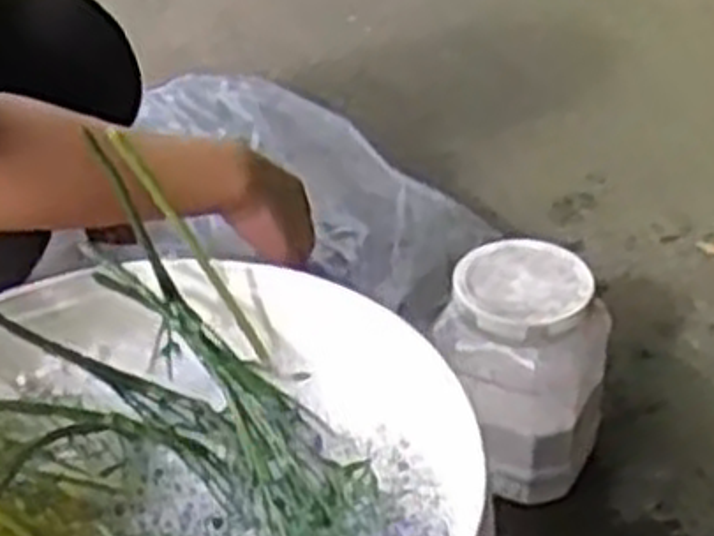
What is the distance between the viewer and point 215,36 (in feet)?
5.87

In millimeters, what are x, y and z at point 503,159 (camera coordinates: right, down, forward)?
(166, -123, 1409)

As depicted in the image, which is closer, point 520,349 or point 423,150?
point 520,349

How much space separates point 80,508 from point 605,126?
3.402 ft

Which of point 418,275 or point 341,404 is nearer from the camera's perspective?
point 341,404

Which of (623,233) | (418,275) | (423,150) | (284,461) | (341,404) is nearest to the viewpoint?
(284,461)

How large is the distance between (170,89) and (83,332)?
29.34 inches

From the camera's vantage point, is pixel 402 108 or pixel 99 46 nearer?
pixel 99 46

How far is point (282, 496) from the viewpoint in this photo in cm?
56.8

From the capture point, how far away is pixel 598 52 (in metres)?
1.64

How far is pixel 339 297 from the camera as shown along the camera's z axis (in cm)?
62.8

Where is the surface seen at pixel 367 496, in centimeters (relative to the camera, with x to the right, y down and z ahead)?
(0.5, 10.4, 56.7)

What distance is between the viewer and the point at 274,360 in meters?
0.66

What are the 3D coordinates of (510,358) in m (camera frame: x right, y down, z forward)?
(0.111, 0.066, 0.900)

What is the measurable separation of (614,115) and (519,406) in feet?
2.22

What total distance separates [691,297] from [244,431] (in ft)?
2.27

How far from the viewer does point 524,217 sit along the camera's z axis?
4.307 feet

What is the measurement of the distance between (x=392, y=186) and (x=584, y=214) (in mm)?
264

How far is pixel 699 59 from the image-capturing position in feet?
5.24

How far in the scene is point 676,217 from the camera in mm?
1307

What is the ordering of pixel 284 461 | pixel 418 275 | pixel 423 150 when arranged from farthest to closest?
1. pixel 423 150
2. pixel 418 275
3. pixel 284 461

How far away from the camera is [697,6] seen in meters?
1.72

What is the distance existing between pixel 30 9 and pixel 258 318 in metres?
0.34
